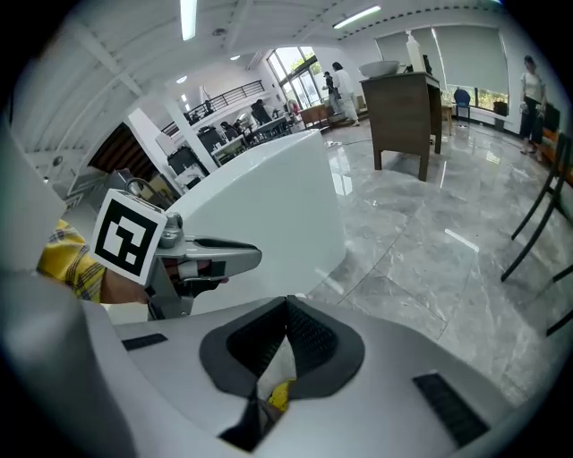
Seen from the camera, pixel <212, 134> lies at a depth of 223 cm.
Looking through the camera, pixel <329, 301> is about 52 cm away.
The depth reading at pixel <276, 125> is 256 cm.
